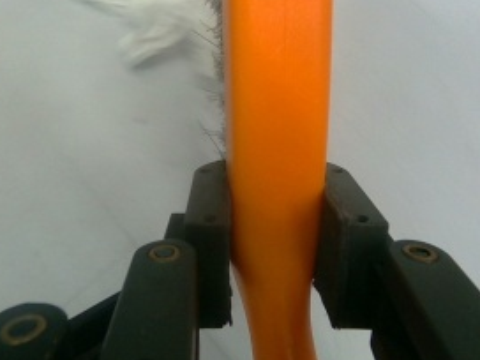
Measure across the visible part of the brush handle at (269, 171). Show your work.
Physical size ~ 2.2 cm
Endpoints: (228, 171), (323, 171)
Size in the image = 323 - 228 = 95 px
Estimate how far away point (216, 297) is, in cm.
7.8
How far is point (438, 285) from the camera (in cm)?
6.3
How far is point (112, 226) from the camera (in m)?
0.207
